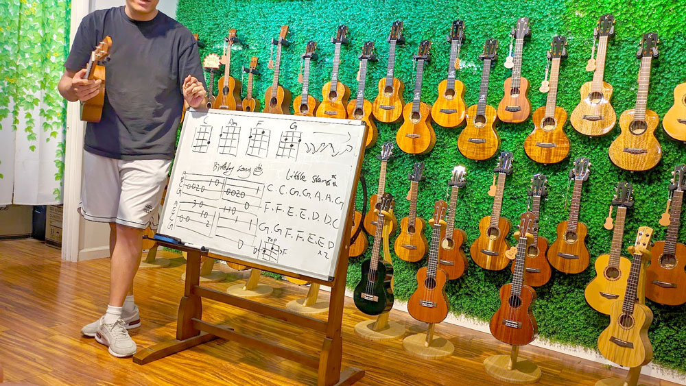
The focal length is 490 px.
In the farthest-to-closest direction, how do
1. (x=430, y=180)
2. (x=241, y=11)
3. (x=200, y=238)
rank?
(x=241, y=11)
(x=430, y=180)
(x=200, y=238)

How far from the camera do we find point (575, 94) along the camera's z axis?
2645 mm

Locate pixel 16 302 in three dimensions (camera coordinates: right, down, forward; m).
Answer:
(-1.75, 0.59, 2.64)

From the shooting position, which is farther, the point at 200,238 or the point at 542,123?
the point at 542,123

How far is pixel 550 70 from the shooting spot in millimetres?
2686

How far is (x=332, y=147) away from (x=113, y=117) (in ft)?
3.33

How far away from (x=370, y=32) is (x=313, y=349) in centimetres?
206

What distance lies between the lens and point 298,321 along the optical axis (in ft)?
6.66

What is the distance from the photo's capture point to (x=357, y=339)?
2.62 m

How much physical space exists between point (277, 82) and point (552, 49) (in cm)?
180

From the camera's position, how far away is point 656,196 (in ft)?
8.07

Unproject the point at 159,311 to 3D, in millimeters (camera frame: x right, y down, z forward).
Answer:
(-1014, 656, 2717)

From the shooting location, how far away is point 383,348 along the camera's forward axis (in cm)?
254

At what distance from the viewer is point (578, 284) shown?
8.57ft

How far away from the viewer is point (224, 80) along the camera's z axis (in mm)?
3697

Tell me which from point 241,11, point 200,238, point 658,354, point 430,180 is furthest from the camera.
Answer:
point 241,11

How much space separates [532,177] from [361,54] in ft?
4.45

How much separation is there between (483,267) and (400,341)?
62 centimetres

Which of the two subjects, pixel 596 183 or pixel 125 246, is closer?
pixel 125 246

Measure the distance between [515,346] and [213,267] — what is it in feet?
7.76

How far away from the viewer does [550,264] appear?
2.63m

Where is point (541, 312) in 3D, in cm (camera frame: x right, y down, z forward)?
(110, 66, 273)

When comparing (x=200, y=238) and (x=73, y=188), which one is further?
(x=73, y=188)
